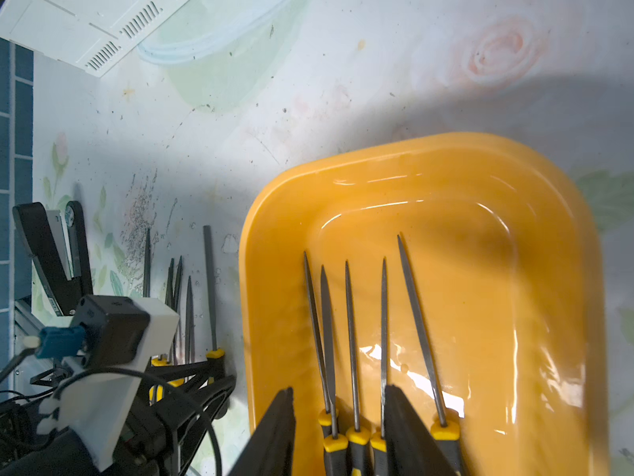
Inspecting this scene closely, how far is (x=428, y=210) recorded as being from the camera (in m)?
0.169

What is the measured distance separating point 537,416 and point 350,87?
224mm

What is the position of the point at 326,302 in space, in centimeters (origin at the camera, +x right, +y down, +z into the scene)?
(0.8, 4.7, 20.8)

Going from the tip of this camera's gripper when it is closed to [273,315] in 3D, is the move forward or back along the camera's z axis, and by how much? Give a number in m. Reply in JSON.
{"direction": "forward", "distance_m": 0.091}

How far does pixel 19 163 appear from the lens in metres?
0.532

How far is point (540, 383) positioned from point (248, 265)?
174 mm

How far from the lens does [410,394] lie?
6.96 inches

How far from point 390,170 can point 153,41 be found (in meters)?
0.326

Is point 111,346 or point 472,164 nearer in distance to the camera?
point 472,164

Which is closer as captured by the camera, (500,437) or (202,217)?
(500,437)

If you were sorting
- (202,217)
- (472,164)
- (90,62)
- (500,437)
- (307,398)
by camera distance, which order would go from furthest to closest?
1. (90,62)
2. (202,217)
3. (307,398)
4. (500,437)
5. (472,164)

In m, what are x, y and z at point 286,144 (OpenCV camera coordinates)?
(-0.025, -0.072, 0.229)

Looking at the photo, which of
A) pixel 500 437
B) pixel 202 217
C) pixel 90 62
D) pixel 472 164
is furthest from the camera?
pixel 90 62

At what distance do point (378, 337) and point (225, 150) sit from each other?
21.0 centimetres

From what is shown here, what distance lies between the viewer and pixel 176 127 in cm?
30.0

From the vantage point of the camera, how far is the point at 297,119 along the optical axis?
0.222 meters

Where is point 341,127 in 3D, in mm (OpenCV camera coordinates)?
(19, -77, 203)

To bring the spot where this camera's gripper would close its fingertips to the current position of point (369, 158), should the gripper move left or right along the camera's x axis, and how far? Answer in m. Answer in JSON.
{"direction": "right", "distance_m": 0.019}

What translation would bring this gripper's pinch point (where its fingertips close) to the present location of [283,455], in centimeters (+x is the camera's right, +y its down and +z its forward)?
(-1.5, 0.3, -2.1)

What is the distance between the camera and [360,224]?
193mm

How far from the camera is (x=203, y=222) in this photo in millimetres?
284

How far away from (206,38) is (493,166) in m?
0.285

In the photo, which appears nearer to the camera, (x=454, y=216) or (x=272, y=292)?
(x=454, y=216)

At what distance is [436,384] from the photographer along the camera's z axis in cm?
16.6

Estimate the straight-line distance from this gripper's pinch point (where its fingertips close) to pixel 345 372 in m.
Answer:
0.119

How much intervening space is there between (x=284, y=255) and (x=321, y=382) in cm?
9.9

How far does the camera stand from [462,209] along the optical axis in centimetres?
15.9
